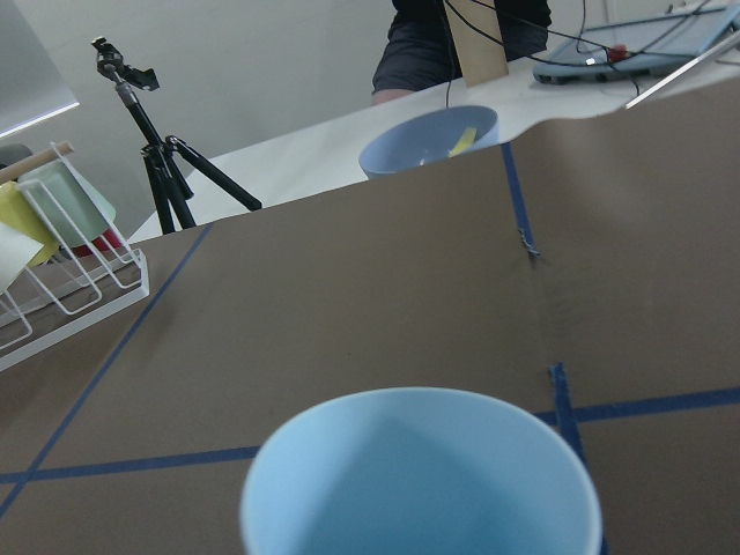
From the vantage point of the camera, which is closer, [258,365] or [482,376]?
[482,376]

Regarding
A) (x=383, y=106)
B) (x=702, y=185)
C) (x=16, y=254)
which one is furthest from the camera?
(x=383, y=106)

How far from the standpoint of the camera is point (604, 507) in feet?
0.818

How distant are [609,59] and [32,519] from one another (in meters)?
0.996

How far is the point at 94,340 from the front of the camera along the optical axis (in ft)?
1.843

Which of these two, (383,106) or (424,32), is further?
(424,32)

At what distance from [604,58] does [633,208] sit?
2.041ft

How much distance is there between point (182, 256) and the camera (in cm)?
66.7

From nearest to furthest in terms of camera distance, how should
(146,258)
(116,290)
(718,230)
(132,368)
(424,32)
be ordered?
1. (718,230)
2. (132,368)
3. (116,290)
4. (146,258)
5. (424,32)

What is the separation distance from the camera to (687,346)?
30.6 cm

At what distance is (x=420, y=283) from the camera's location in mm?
445

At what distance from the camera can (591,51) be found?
3.213ft

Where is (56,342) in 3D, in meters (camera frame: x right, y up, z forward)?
(-0.343, -0.068, 0.586)

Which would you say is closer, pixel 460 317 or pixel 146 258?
pixel 460 317

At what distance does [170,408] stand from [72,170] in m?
0.313

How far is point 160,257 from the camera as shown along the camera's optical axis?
68.9 cm

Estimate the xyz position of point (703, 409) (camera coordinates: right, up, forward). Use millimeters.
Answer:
(169, -66, 271)

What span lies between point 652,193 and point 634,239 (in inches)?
2.62

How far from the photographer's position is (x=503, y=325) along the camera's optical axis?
37.1cm

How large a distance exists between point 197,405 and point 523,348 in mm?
247

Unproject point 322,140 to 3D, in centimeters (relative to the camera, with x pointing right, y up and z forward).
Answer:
(-11.0, 31.7, 121.6)

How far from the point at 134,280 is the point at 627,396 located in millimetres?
550

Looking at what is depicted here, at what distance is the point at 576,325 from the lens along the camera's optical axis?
13.70 inches
